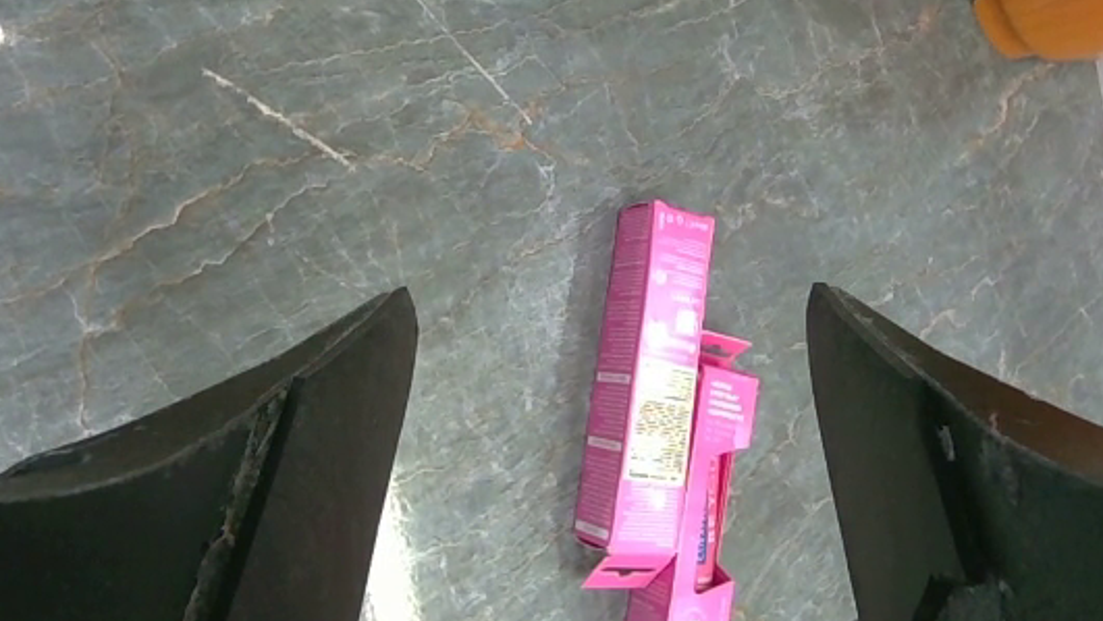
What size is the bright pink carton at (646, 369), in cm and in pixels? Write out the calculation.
Physical size ≈ 17.6 cm
Opposite edges: (619, 587), (668, 206)
Size in pixels = √((668 − 619)² + (587 − 206)²) = 384 px
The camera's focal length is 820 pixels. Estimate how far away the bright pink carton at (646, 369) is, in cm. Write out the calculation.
Distance = focal length × physical size ÷ size in pixels = 820 × 17.6 ÷ 384 = 37.6 cm
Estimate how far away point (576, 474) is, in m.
0.381
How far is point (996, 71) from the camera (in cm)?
64.4
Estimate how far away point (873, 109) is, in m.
0.545
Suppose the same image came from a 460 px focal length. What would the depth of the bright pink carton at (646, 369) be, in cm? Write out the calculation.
Distance = focal length × physical size ÷ size in pixels = 460 × 17.6 ÷ 384 = 21.1 cm
